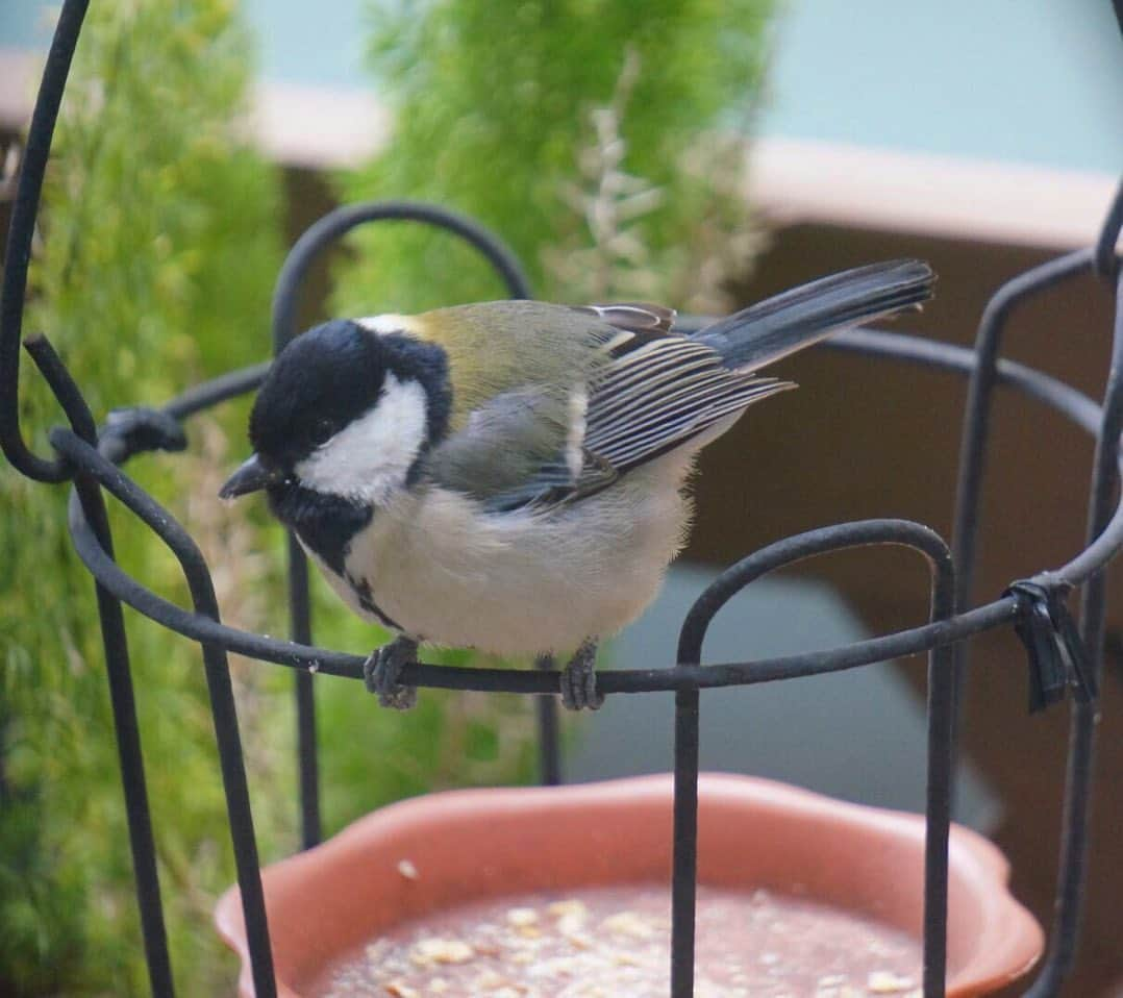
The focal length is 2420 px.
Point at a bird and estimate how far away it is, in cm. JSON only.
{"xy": [518, 456], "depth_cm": 41.5}
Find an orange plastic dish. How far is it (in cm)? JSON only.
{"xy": [630, 852], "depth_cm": 46.1}
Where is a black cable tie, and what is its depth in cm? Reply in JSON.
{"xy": [1051, 646], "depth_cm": 35.7}
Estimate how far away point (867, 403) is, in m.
0.595
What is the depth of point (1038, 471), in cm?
57.3
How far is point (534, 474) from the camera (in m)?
0.415
